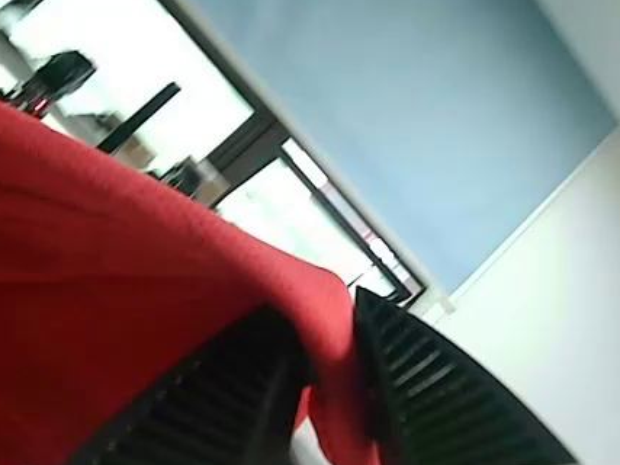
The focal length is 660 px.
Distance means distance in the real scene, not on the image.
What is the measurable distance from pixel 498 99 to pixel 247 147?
122.1 cm

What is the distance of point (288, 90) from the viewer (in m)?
2.834

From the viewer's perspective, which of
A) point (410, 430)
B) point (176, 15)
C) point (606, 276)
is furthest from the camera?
point (606, 276)

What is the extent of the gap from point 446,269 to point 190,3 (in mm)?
1661

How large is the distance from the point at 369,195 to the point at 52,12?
4.944ft

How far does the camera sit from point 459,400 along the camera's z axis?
0.100 m

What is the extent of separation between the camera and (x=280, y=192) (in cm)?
298.0

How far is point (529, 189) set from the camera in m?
3.194

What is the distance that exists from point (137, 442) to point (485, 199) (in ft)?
10.418

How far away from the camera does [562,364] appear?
134.17 inches

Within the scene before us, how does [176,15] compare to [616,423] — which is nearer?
[176,15]

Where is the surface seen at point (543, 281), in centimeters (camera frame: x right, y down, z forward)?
(119.6, 25.0, 332.4)

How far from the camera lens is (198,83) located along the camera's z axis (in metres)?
2.810

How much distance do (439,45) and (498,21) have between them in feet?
1.102

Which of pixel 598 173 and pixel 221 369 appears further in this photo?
pixel 598 173

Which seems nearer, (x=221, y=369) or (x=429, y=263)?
(x=221, y=369)

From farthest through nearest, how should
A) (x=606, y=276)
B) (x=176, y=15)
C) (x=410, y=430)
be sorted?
(x=606, y=276) → (x=176, y=15) → (x=410, y=430)

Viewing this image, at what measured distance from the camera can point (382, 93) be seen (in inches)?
115.46

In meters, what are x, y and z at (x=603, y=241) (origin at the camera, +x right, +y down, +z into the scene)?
(1.535, 0.051, 3.373)

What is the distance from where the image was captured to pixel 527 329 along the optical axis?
3.338m

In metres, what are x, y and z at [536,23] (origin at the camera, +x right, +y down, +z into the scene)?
(1.095, -1.008, 3.083)

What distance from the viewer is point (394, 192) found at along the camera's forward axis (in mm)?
3022
